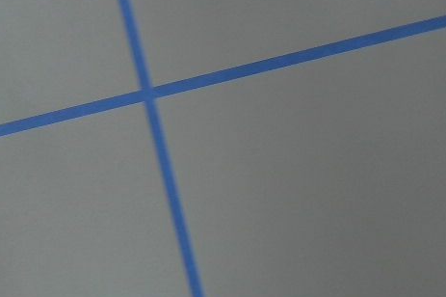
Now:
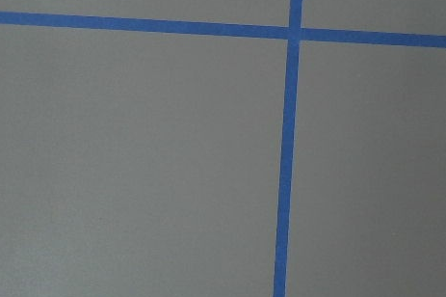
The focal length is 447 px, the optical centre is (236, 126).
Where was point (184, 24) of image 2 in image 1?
[45, 116]
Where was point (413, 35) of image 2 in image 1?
[257, 62]
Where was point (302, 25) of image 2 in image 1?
[153, 84]
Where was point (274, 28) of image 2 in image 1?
[127, 95]
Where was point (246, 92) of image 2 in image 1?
[118, 161]
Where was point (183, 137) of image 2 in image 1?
[72, 221]
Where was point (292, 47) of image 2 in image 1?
[149, 107]
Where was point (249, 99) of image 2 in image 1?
[123, 167]
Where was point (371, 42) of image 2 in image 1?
[220, 81]
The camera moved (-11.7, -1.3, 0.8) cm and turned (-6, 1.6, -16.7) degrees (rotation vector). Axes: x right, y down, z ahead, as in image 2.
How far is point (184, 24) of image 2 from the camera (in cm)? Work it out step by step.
Match in image 1: (45, 116)
Lens distortion: small
Corrected for the turn = (45, 116) rotated by (6, -1.6, 16.7) degrees = (45, 11)
Parallax in x = 45 - 184 = -139 px
Pixels from centre = 45 - 236 = -191 px
Depth = (focal length · move right - pixels from centre · move ahead) / parallax = (447 · (-11.7) - (-191) · 0.8) / (-139) = (-5229.9 - (-152.8)) / (-139) = -5077.1 / (-139) = 36.5 cm
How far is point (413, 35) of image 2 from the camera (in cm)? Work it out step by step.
Match in image 1: (257, 62)
Lens distortion: small
Corrected for the turn = (257, 62) rotated by (6, -1.6, 16.7) degrees = (270, 21)
Parallax in x = 270 - 413 = -143 px
Pixels from centre = 270 - 236 = 34 px
Depth = (focal length · move right - pixels from centre · move ahead) / parallax = (447 · (-11.7) - 34 · 0.8) / (-143) = (-5229.9 - 27.2) / (-143) = -5257.1 / (-143) = 36.8 cm
